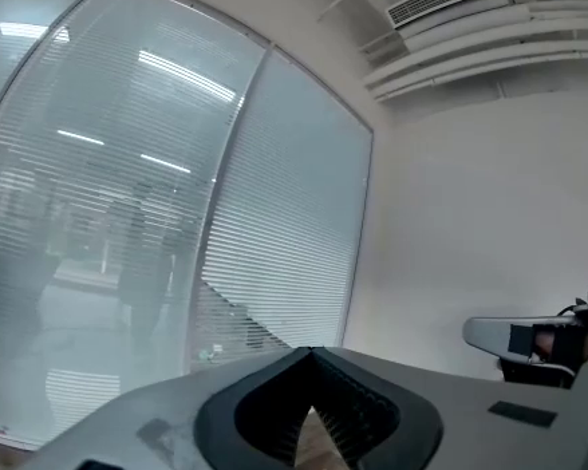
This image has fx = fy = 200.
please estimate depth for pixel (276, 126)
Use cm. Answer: 108.4 centimetres.
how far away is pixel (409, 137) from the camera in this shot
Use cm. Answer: Its depth is about 170.8 centimetres.
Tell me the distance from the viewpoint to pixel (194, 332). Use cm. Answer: About 81.1 centimetres from the camera.
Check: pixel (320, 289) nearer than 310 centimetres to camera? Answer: yes
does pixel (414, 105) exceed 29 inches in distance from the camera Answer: yes
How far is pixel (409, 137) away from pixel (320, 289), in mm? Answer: approx 1677 millimetres
